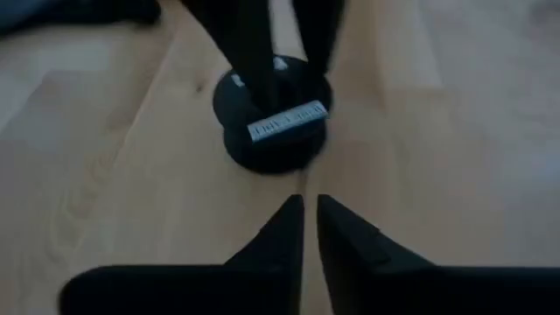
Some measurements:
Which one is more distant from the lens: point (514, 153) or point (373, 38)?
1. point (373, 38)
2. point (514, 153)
1.
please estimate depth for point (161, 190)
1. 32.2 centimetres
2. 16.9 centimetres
2.
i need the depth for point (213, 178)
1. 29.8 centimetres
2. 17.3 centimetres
2.
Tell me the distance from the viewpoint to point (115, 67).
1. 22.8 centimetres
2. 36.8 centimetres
1.
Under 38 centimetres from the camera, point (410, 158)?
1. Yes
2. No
1.
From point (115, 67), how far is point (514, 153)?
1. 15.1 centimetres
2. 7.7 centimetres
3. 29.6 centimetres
3.
